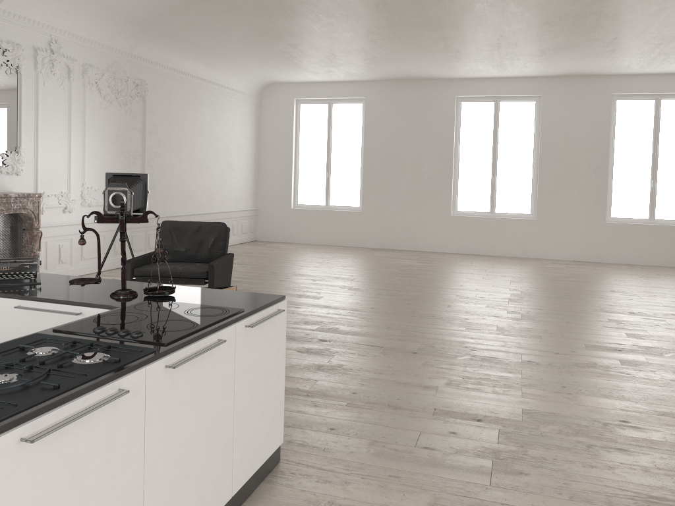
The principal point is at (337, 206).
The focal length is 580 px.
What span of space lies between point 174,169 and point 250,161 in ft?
10.5

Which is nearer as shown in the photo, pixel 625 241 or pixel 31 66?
pixel 31 66

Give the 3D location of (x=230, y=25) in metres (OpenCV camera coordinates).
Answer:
(-1.63, -2.75, 8.85)

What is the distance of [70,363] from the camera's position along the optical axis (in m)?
1.85

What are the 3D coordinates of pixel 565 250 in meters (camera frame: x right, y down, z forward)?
(4.76, 0.91, 12.19)

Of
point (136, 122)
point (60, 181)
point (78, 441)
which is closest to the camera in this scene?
point (78, 441)

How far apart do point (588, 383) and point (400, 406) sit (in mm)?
1619

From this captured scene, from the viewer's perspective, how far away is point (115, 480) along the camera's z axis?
178 cm

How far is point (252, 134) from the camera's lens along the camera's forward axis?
1385 cm

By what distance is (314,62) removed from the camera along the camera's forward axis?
11.5 m

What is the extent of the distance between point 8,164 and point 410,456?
20.8 ft

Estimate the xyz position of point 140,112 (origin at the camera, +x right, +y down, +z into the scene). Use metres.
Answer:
(-3.30, -1.57, 9.74)

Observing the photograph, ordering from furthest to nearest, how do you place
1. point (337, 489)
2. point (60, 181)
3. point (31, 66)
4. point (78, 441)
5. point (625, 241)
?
point (625, 241), point (60, 181), point (31, 66), point (337, 489), point (78, 441)

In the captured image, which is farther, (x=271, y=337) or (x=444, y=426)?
(x=444, y=426)

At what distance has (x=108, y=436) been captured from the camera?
5.71 feet

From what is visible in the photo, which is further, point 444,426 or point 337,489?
point 444,426

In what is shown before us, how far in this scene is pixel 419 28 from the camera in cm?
872

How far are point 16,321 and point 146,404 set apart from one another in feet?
4.42

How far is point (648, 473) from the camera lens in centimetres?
308

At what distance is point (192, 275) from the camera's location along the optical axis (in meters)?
6.17

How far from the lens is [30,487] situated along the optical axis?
4.80 ft

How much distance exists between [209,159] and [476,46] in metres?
5.71

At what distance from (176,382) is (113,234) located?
25.3ft
